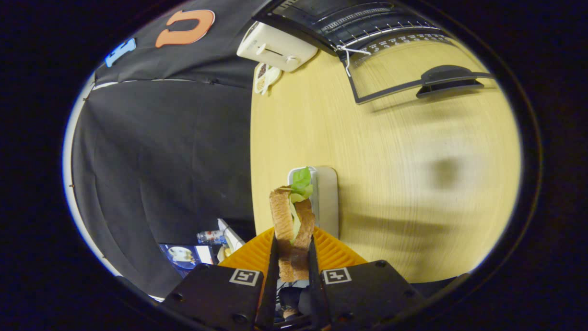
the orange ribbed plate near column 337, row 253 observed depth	88 mm
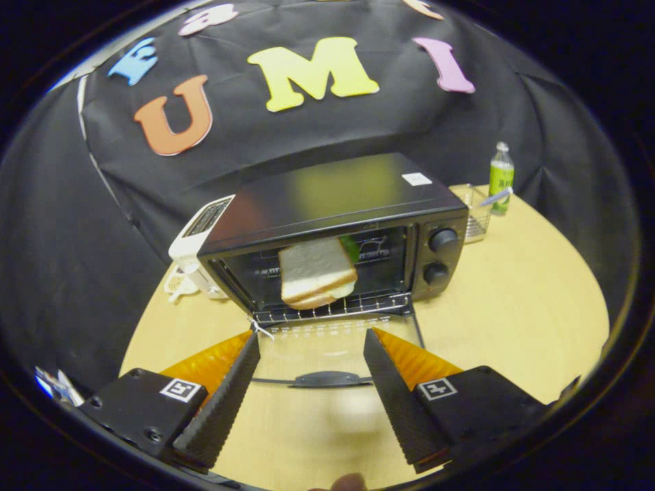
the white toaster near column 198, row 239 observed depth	342 mm
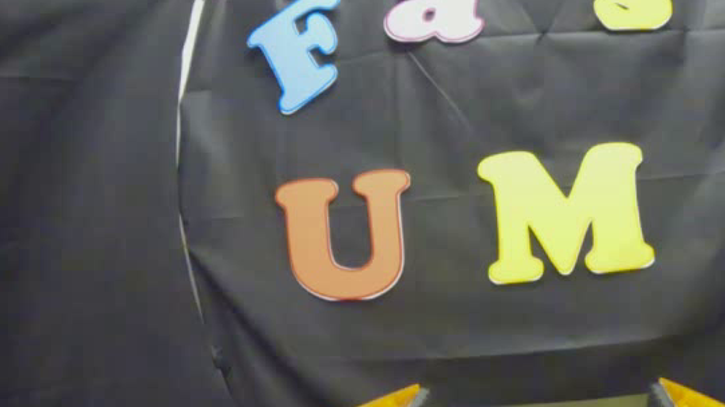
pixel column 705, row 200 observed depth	701 mm
